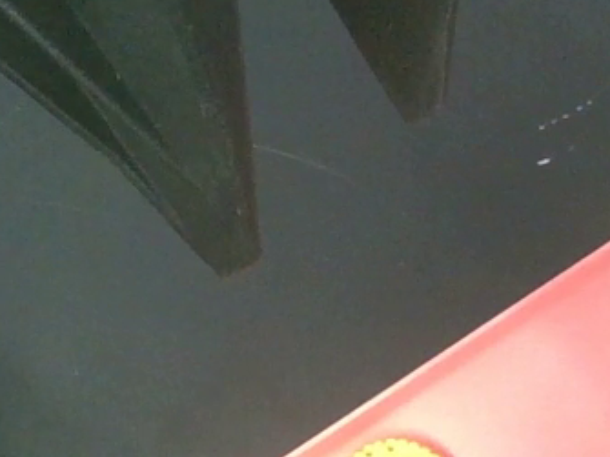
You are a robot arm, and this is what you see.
depth from camera for the surface at 274,314
In m, please. -> 0.347 m.
Are the camera and the surface at 95,352 separated by more than 0.5 m? Yes or no? -> No.
What's the range from the camera to the surface at 521,17 (m)? -> 0.419 m.
For the surface at 447,399 and the surface at 410,68, which is farther from the camera? -> The surface at 447,399.
